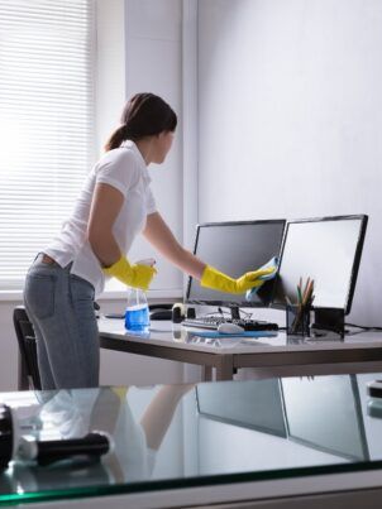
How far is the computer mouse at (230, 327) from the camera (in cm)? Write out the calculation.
Endpoints: (217, 328), (245, 331)
Physical size ≈ 9.5 cm
Size in pixels = √((245 − 217)² + (331 − 328)²) = 28 px
Focal length ≈ 950 px
Distance = focal length × physical size / size in pixels = 950 × 9.5 / 28 = 322.3 cm
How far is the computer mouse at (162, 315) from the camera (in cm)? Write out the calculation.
Endpoints: (150, 314), (172, 314)
Physical size ≈ 9.0 cm
Size in pixels = 172 − 150 = 22 px
Distance = focal length × physical size / size in pixels = 950 × 9.0 / 22 = 388.6 cm
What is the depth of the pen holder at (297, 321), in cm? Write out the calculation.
Endpoints: (298, 306), (298, 335)
Physical size ≈ 10.0 cm
Size in pixels = 335 − 306 = 29 px
Distance = focal length × physical size / size in pixels = 950 × 10.0 / 29 = 327.6 cm
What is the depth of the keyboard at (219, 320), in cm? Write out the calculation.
Endpoints: (184, 321), (278, 325)
Physical size ≈ 33.8 cm
Size in pixels = √((278 − 184)² + (325 − 321)²) = 94 px
Distance = focal length × physical size / size in pixels = 950 × 33.8 / 94 = 341.6 cm
